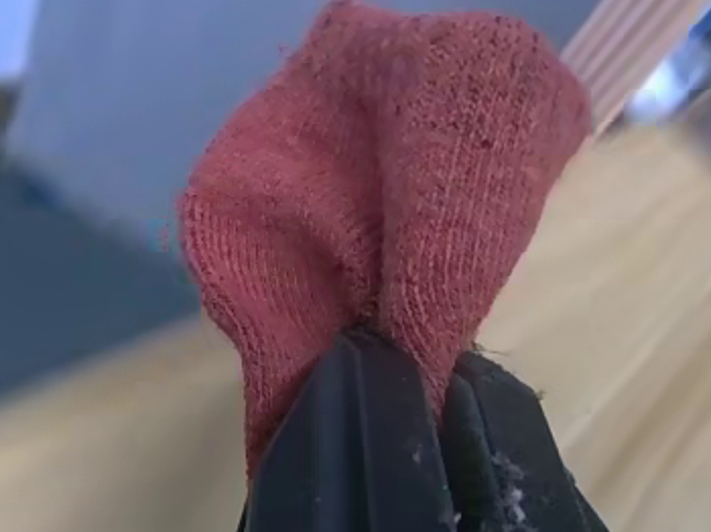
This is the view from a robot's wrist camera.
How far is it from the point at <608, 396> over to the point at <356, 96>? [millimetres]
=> 193 mm
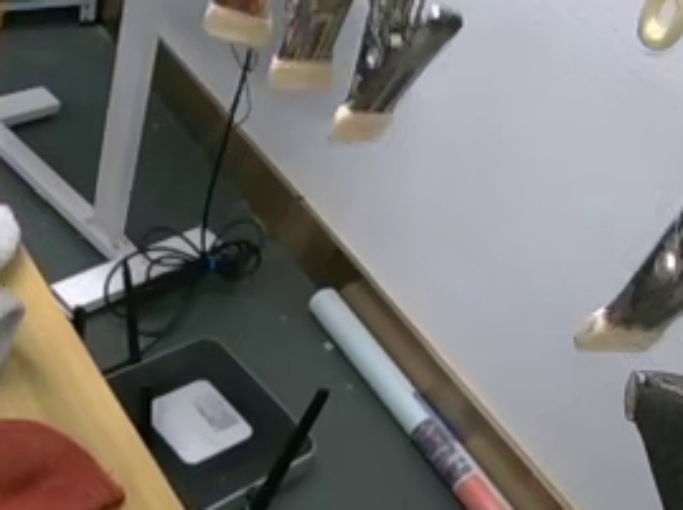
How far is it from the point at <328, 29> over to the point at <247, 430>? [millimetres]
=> 904 mm
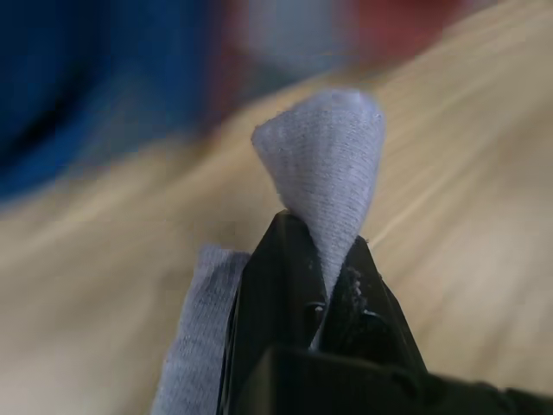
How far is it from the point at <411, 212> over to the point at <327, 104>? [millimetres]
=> 144 mm
